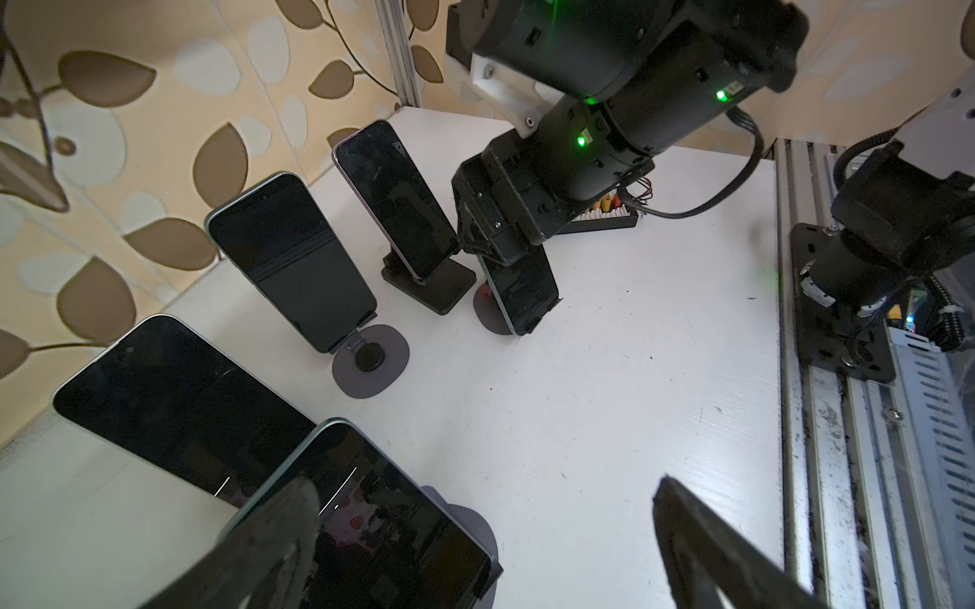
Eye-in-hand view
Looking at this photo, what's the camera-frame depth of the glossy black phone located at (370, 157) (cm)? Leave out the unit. 33.3
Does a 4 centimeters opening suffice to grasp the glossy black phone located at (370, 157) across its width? No
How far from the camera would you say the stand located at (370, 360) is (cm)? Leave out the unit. 37.3
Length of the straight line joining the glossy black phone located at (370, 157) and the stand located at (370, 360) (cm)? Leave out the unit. 19.7
